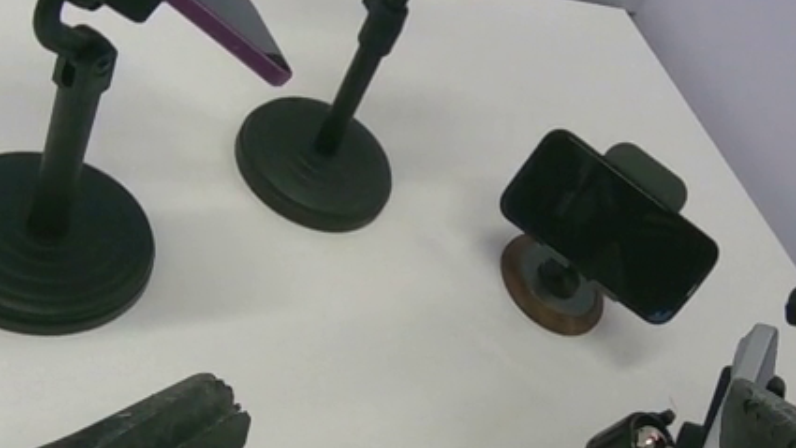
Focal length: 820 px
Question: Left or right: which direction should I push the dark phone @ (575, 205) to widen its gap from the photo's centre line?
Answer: Right.

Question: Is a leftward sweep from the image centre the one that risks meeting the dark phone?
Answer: No.

